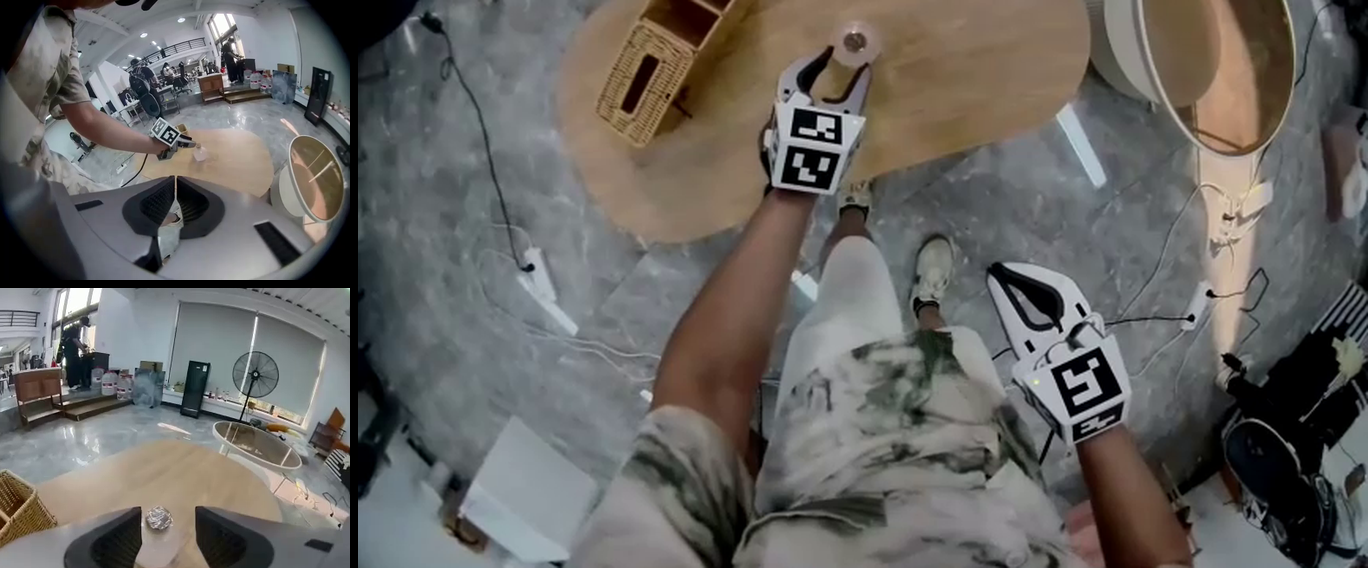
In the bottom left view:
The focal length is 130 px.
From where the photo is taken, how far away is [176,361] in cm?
305.7

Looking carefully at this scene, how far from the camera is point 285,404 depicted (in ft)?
8.603

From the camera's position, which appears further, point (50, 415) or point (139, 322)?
point (139, 322)

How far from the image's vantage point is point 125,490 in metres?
0.278

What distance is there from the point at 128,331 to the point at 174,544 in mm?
4162

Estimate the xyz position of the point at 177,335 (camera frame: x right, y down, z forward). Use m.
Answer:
(0.089, -2.245, 2.848)

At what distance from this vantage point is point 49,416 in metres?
1.497

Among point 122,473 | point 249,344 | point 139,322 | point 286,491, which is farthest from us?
point 139,322

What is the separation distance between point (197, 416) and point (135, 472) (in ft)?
7.931

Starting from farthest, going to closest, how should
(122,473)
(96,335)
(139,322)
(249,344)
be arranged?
(96,335) > (139,322) > (249,344) > (122,473)

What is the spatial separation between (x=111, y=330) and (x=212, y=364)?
2.950m

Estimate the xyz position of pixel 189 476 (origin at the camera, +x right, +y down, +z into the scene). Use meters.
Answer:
(0.042, 0.141, 0.363)

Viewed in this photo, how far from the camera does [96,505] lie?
8.82 inches

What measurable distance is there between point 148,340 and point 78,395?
213.4 centimetres

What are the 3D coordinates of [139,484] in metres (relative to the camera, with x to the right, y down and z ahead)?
(-0.089, 0.143, 0.306)

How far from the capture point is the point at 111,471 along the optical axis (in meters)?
0.324

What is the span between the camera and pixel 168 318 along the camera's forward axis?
2711 mm

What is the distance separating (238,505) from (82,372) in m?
3.856

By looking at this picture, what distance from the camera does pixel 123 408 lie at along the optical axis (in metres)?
2.560

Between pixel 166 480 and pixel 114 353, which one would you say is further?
pixel 114 353

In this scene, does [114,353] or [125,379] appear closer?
[125,379]

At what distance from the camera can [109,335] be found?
3.121 m
